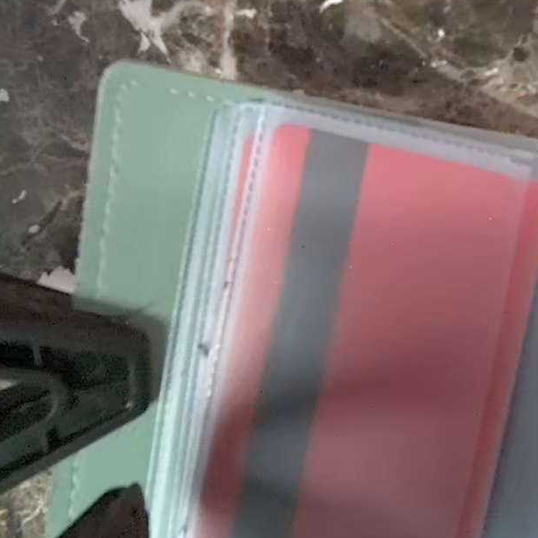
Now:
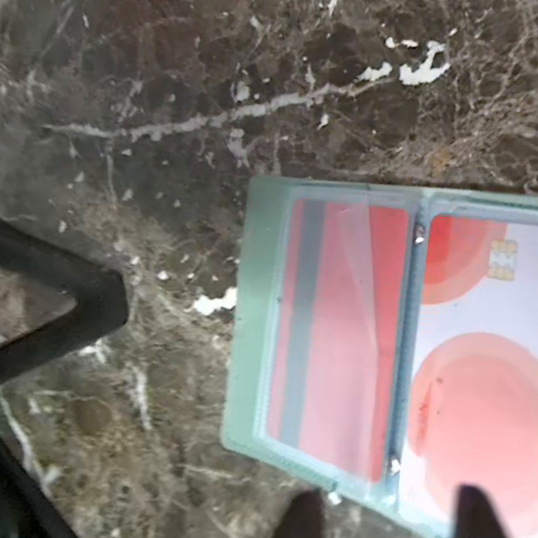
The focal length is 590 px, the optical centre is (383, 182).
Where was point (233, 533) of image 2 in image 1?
out of view
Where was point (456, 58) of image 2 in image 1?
out of view
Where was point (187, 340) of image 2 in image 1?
hidden
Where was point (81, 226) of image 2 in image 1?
out of view
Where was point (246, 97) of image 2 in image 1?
out of view
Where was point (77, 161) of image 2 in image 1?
out of view
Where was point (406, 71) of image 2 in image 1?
out of view
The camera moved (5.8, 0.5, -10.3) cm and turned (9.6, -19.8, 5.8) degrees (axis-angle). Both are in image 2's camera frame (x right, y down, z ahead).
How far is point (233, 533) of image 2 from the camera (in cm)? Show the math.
Match in image 1: out of view, so can't triangulate
Depth: about 24.2 cm
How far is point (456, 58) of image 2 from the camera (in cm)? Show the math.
Match in image 1: out of view, so can't triangulate
Depth: about 20.8 cm
